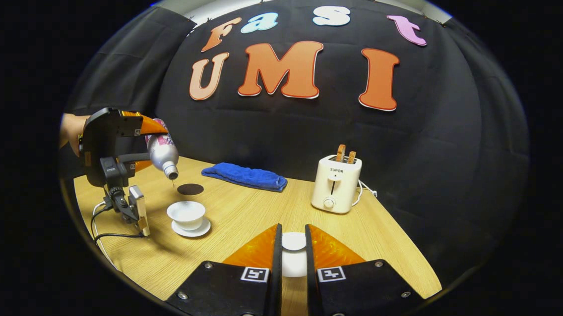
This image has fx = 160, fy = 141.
Which would the camera see as farther away: the dark round coaster seen at column 190, row 188 or the table seen at column 250, row 222?

the dark round coaster

How much distance separates the camera from the blue towel seen at column 244, row 177, in millimeters?

628 millimetres

What's the distance from my viewpoint to the surface at column 281, row 156, in millimeters?

688 millimetres

Compute the depth of the cream toaster seen at column 336, row 186 in camera coordinates. [millimeters]

400 millimetres

Please verify whether the lens is less than 300 millimetres from the surface at column 241, row 80.

no

